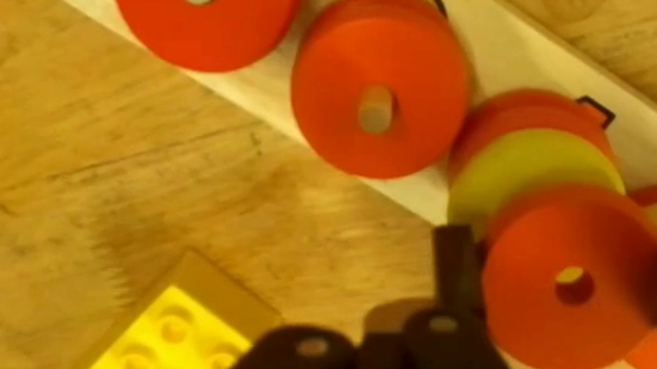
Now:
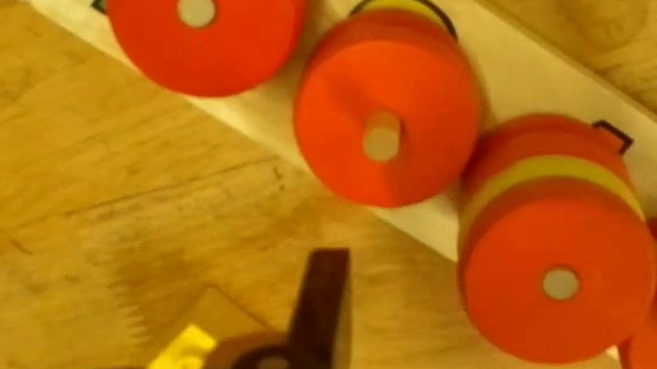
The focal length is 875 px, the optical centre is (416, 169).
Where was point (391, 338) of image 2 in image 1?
[363, 300]
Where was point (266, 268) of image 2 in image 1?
[244, 231]
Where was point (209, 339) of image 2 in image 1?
[187, 298]
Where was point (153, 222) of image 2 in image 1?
[134, 186]
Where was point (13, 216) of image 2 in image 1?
out of view
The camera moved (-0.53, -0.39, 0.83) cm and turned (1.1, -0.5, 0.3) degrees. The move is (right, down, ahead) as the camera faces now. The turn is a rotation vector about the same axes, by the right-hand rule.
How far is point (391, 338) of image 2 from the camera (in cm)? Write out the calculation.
Same point in image 1: (363, 300)
Lens distortion: small
Corrected for the turn = (363, 300) rotated by (-1.1, 0.5, -0.3) degrees = (371, 317)
Disparity in y = 317 - 338 = -21 px
Pixels from centre = 317 - 169 = 148 px
Depth = (focal length * move down - pixels from centre * move ahead) / disparity = (875 * (-0.39) - 148 * 0.83) / (-21) = (-341.25 - 122.84) / (-21) = -464.09 / (-21) = 22.1 cm
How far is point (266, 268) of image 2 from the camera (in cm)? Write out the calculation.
Same point in image 1: (244, 231)
Lens distortion: small
Corrected for the turn = (244, 231) rotated by (-1.1, 0.5, -0.3) degrees = (252, 249)
Disparity in y = 249 - 268 = -19 px
Pixels from centre = 249 - 169 = 80 px
Depth = (focal length * move down - pixels from centre * move ahead) / disparity = (875 * (-0.39) - 80 * 0.83) / (-19) = (-341.25 - 66.4) / (-19) = -407.65 / (-19) = 21.5 cm
